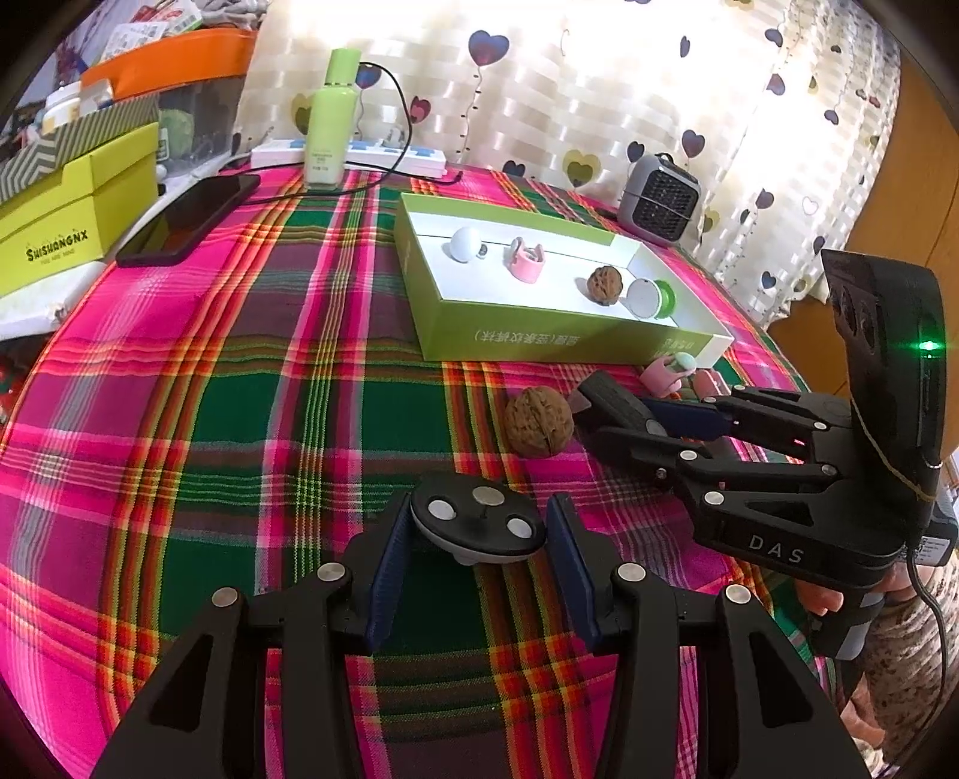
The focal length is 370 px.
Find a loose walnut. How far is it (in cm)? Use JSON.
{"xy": [535, 421], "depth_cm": 14.7}
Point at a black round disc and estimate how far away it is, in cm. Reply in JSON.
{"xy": [478, 517], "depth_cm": 10.8}
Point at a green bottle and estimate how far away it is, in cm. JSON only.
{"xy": [328, 120], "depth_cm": 24.7}
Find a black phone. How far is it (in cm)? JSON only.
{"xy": [186, 219], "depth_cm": 19.9}
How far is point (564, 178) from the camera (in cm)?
57.6
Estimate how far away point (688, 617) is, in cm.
6.2
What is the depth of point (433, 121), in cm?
44.8
